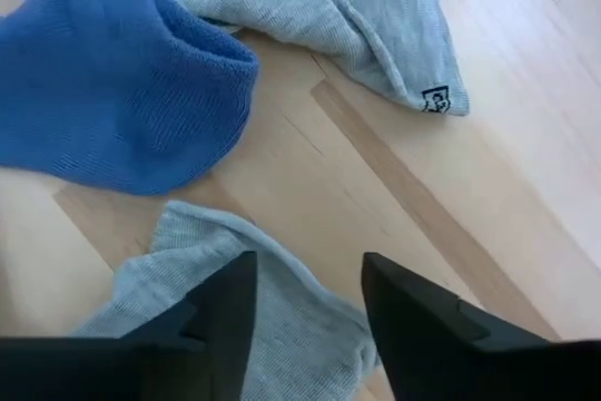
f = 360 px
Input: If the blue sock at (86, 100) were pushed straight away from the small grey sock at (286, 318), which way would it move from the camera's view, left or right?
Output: Left.
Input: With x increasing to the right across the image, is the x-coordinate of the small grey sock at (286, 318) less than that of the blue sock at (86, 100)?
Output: No.
